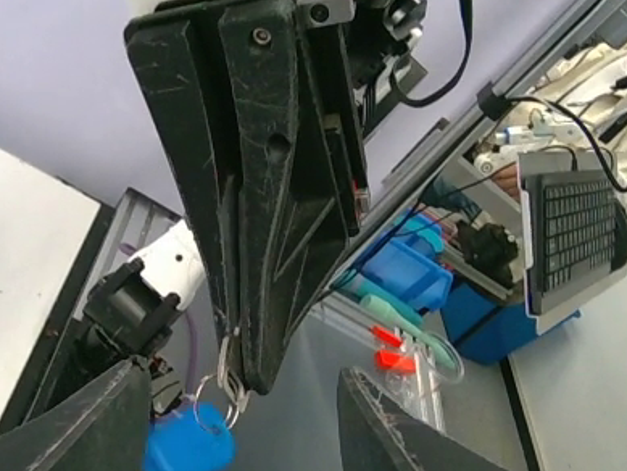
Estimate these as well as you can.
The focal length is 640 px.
- fingertips → the blue tag near <191, 450>: 6 centimeters
